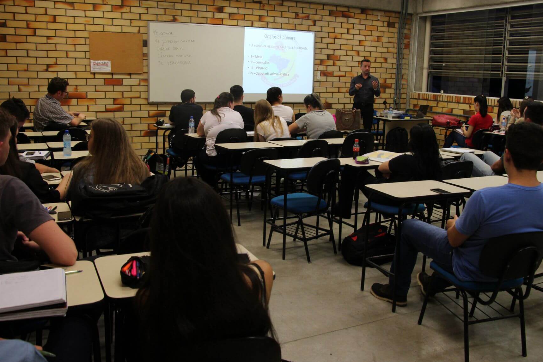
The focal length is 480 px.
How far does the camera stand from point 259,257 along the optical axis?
3762mm

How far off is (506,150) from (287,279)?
1.69m

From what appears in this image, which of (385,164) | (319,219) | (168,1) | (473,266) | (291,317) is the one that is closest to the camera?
(473,266)

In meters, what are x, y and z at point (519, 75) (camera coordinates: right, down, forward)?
(4.13, -1.75, 8.00)

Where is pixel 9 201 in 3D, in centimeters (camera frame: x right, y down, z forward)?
(-89, 7, 164)

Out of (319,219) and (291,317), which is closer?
(291,317)

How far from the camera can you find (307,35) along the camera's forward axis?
8.62 meters

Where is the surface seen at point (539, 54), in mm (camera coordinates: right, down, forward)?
(4281, -2020, 7676)

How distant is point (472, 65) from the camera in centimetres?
880

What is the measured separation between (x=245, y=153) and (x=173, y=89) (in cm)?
382

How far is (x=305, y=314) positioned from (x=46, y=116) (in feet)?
13.5

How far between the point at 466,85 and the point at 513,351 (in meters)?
7.33

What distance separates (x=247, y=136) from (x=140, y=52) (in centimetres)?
294

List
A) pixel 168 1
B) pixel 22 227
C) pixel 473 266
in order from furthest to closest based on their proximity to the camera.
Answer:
pixel 168 1
pixel 473 266
pixel 22 227

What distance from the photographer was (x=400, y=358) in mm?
2447

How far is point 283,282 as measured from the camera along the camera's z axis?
11.0ft

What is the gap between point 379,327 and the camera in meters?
2.75

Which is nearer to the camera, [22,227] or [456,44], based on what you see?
[22,227]

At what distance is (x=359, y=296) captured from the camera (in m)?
3.14

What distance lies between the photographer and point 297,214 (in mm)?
3896

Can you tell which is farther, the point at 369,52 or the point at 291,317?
the point at 369,52

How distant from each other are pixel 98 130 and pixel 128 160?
22cm

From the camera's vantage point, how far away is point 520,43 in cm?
799
